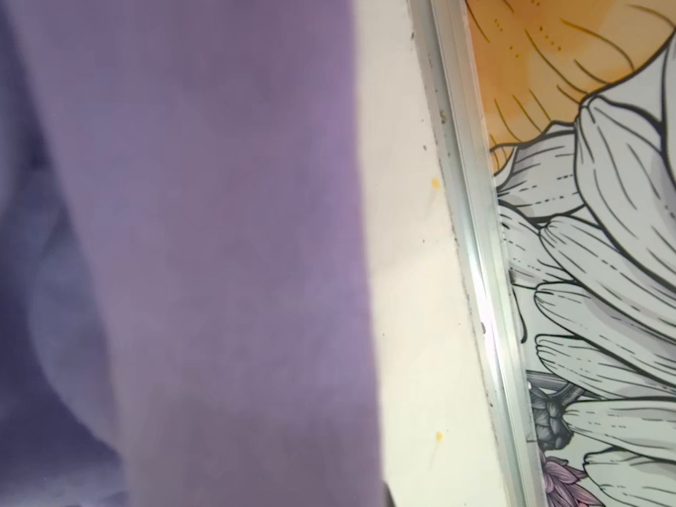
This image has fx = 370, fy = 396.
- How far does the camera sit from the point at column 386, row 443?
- The camera is 16.4 cm from the point at column 386, row 443.
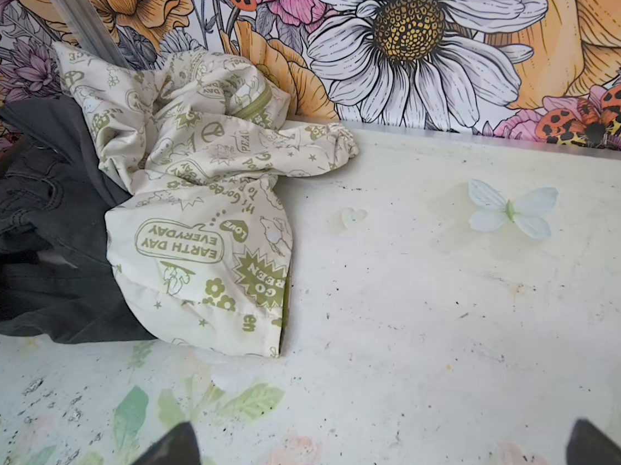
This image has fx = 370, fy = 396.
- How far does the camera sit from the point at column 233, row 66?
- The camera is 55.4 cm from the point at column 233, row 66.
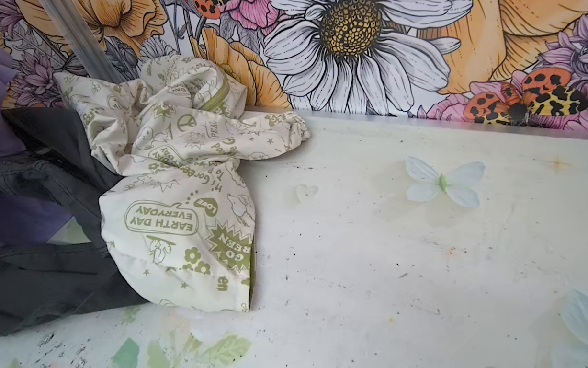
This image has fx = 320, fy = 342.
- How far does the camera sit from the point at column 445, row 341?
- The camera is 28.6 cm from the point at column 445, row 341.
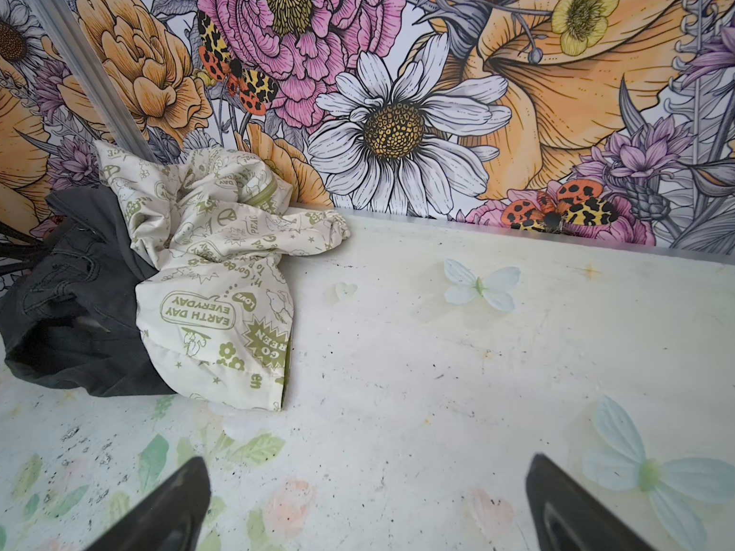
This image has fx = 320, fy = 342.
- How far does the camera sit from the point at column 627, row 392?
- The camera is 31.4 cm from the point at column 627, row 392.
